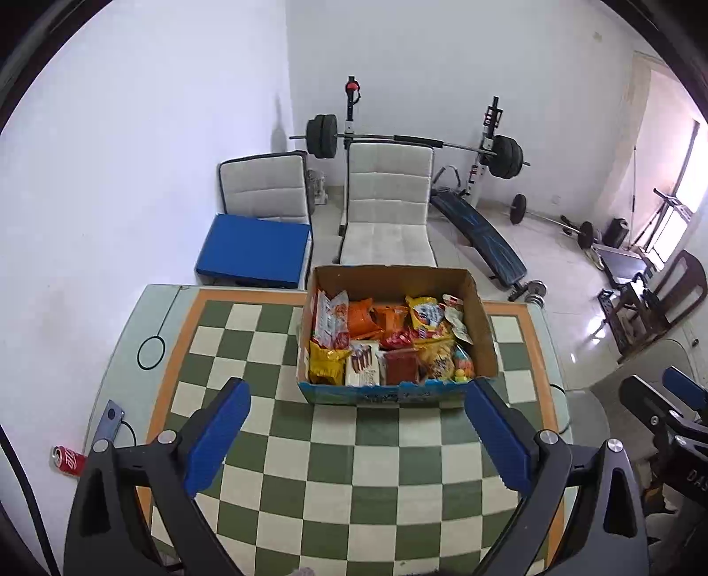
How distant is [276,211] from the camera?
1.13m

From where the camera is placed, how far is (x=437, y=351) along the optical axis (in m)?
0.48

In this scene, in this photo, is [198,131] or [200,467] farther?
[198,131]

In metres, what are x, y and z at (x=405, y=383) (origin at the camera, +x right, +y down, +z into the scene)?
(0.075, 0.125, 0.393)

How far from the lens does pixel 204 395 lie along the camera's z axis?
0.48m

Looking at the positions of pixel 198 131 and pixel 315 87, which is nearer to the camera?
pixel 198 131

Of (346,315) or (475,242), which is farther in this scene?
(475,242)

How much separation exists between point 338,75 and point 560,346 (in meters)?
2.42

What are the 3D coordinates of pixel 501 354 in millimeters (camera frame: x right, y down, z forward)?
(331, 120, 547)

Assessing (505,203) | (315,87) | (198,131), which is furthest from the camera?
(505,203)

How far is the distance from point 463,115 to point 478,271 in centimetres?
123.3

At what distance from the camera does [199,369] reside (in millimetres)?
518

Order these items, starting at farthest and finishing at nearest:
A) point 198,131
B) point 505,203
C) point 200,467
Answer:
point 505,203 > point 198,131 > point 200,467

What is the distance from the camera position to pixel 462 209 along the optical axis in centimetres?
184.6

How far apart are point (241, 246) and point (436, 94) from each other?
176.0 centimetres

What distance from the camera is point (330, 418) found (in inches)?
18.50

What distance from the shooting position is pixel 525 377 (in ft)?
1.67

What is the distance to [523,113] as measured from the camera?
1.49 m

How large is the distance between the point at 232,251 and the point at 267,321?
56.1 centimetres

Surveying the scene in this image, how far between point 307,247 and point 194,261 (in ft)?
1.58

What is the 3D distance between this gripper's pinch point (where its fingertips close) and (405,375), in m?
0.36

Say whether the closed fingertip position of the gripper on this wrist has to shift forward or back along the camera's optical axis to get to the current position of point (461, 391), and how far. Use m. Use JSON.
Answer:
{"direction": "forward", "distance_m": 0.294}

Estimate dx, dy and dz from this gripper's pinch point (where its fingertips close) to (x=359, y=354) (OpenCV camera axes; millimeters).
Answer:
(9, 65, 378)

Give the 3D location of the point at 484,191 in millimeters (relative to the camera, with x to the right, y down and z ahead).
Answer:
(1164, -995, 2117)

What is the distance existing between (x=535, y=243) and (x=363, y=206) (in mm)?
1710

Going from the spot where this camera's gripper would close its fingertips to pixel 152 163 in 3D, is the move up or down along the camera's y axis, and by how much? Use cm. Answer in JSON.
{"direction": "up", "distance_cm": 46.4}

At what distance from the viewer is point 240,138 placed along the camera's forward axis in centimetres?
110.3
